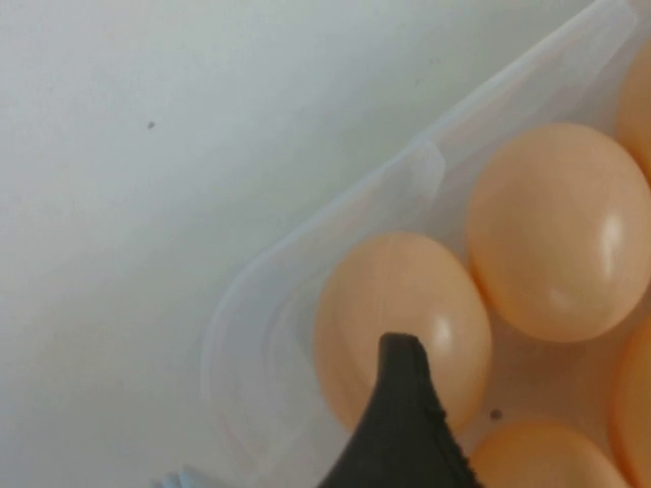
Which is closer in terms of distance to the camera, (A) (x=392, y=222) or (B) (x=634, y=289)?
(B) (x=634, y=289)

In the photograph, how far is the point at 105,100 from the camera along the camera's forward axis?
0.716 ft

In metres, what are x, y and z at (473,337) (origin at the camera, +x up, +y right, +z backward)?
(-0.020, 0.034, -0.144)

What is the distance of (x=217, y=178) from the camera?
0.208 meters

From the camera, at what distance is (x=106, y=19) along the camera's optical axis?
0.732 feet

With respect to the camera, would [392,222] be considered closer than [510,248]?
No

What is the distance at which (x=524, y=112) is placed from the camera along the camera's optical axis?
199 mm

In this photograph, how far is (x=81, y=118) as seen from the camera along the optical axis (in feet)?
0.716

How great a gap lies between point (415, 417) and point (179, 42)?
0.178m

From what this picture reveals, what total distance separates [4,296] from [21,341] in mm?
17

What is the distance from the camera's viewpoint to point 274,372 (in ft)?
0.645

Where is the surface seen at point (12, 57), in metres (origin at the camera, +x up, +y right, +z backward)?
(0.070, -0.114, -0.226)

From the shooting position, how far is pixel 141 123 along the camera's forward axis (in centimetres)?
21.5

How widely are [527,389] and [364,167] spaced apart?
0.278 ft

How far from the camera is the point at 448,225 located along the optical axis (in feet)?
0.639

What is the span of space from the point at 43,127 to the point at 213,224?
0.072 m

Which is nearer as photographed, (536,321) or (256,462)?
(536,321)

